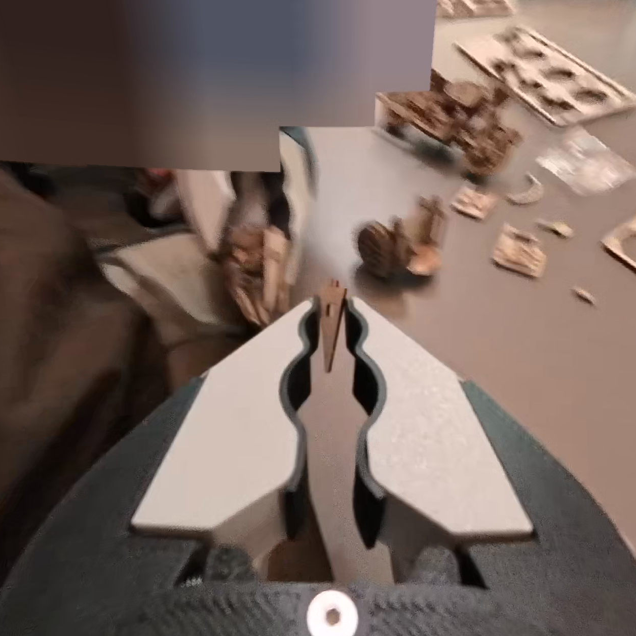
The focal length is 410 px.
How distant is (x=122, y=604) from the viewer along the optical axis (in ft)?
0.176

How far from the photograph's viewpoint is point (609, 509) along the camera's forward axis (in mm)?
180

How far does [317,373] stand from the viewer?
227mm

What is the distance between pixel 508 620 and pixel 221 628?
0.114ft

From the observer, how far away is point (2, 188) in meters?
0.275

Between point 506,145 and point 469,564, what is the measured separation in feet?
1.018

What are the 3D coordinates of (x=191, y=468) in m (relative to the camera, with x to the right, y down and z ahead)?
(-0.023, 0.027, 0.073)

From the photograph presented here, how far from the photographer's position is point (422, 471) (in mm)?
71

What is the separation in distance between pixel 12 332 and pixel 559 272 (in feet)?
1.040

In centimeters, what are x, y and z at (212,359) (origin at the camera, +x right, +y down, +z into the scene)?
(-7.7, 3.3, 30.7)

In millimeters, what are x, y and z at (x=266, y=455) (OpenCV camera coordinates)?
(-9, 26, 75)

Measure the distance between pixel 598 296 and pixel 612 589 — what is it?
0.800ft

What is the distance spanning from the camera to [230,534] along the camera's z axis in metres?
0.063

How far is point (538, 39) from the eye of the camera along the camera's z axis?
17.11 inches

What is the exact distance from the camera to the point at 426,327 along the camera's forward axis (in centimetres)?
24.2

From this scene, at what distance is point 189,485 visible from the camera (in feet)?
0.229
